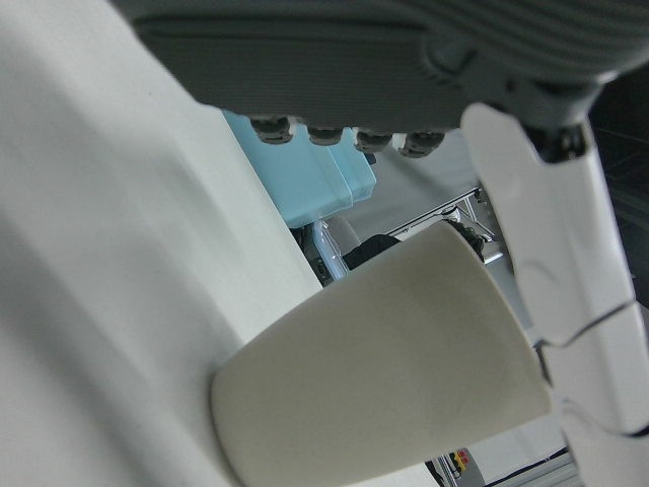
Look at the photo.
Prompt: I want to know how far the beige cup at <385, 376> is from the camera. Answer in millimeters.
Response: About 128 mm.

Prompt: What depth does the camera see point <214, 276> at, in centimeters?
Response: Close to 22.3 cm.

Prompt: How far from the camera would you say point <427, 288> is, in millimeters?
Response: It's 130 mm away.

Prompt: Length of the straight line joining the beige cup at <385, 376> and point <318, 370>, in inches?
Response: ~0.8 in

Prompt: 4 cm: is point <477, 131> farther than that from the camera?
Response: Yep

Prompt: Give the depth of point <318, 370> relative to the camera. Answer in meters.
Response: It's roughly 0.135 m from the lens.

